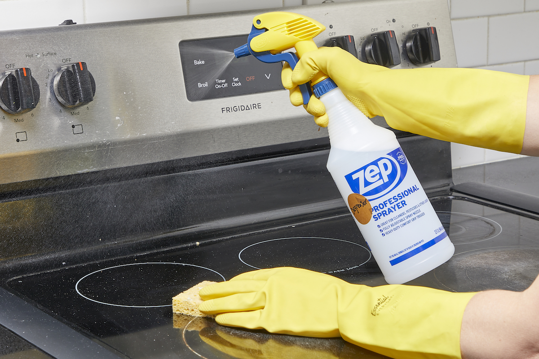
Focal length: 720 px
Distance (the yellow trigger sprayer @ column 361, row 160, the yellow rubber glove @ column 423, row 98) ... 102mm
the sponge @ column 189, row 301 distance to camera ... 706mm
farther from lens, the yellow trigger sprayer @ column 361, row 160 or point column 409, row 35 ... Point column 409, row 35
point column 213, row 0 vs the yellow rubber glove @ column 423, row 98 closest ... The yellow rubber glove @ column 423, row 98
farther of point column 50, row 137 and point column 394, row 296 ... Point column 50, row 137
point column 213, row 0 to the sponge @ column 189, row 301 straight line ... 461mm
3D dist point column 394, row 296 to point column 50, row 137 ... 434mm
